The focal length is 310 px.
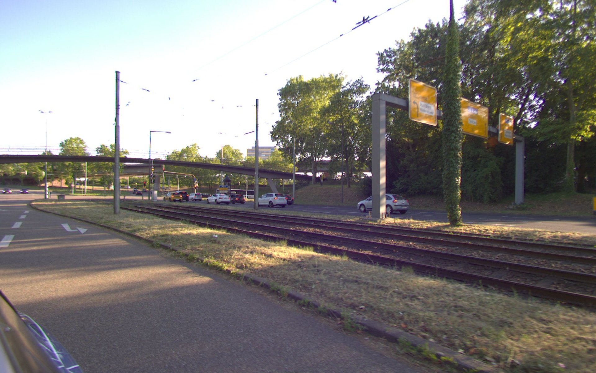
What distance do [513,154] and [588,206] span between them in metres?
7.70

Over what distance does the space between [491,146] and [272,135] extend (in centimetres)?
3390

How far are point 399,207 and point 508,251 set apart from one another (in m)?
14.1

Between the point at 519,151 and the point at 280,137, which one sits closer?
the point at 519,151

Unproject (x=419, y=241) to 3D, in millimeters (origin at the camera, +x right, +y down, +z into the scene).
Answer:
(3807, 1644, 9366)

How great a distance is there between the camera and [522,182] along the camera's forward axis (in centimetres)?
2518

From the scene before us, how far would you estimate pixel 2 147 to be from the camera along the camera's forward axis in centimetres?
4233

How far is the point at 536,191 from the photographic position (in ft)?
89.1

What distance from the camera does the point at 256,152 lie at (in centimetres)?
2307

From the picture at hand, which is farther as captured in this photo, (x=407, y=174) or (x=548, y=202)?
(x=407, y=174)

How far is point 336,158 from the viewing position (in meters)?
43.8

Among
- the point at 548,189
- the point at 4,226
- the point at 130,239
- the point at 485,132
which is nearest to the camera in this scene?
the point at 130,239

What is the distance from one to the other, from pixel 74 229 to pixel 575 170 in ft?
111

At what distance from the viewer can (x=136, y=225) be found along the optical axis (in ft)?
41.7

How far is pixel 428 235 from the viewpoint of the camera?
1071cm

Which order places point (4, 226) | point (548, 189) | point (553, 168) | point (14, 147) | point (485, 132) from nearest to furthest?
1. point (4, 226)
2. point (485, 132)
3. point (548, 189)
4. point (553, 168)
5. point (14, 147)

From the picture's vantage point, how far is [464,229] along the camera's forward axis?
10929 millimetres

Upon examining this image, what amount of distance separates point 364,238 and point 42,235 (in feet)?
38.4

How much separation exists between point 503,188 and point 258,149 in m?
22.5

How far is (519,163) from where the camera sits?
25.3 m

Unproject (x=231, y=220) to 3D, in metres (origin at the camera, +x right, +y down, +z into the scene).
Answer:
(-3.54, 1.93, 17.62)

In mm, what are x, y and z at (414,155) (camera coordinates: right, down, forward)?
(13593, -3241, 34859)

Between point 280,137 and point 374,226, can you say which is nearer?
point 374,226
